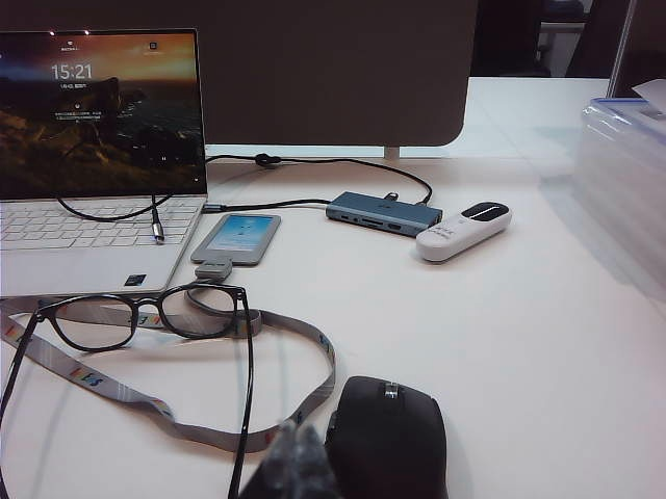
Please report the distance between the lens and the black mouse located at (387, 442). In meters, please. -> Around 0.221 m
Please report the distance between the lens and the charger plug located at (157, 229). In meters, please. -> Around 0.488 m
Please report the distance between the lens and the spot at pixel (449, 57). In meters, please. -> Around 0.642 m
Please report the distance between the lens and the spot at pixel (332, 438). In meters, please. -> Around 0.223 m
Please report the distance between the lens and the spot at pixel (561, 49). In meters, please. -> Around 3.466 m
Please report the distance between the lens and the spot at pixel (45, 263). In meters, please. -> Around 0.440 m
